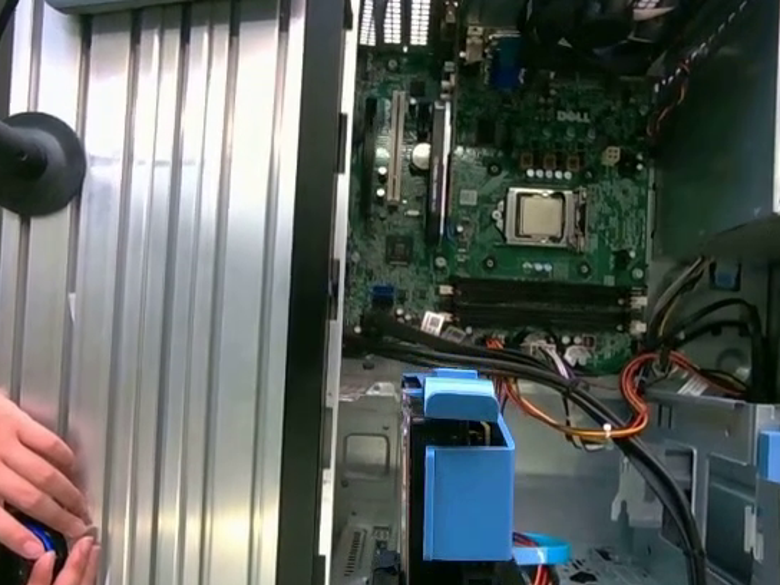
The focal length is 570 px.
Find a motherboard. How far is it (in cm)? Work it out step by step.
Location: (502, 178)
Edge pixels: (492, 333), (510, 31)
Size in pixels = sqrt((510 - 492)^2 + (333 - 31)^2) = 303 px
Physical size: about 22.2 cm
Distance = focal length * physical size / size in pixels = 570 * 22.2 / 303 = 41.8 cm
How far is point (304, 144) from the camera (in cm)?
28.5
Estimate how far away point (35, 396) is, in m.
0.45
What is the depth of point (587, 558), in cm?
44.7
